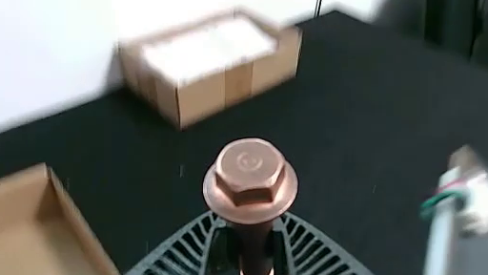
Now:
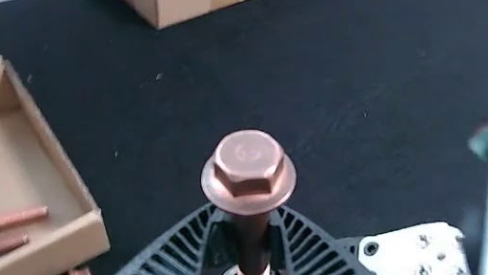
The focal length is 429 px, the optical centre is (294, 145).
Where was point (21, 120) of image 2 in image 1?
[62, 226]
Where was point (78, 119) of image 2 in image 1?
[112, 218]
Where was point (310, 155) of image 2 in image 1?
hidden
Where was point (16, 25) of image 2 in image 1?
[55, 137]
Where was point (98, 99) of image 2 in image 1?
[129, 197]
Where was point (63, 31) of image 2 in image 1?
[96, 138]
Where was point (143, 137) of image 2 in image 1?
hidden
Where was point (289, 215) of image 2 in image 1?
on the gripper
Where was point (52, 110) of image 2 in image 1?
[89, 211]
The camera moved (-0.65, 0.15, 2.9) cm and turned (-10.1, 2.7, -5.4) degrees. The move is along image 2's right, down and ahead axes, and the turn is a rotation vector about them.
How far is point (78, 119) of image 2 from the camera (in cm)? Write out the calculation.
Match in image 1: (112, 218)
Lens distortion: small
Corrected for the turn = (112, 218) rotated by (10.1, -2.7, 5.4) degrees = (87, 124)
Shift in x = 87 - 78 = 9 px, too small to triangulate
Depth by eye ≈ 36.4 cm
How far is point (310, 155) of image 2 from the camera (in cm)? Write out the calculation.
Match in image 1: hidden, so can't triangulate
Depth by eye ≈ 37.3 cm
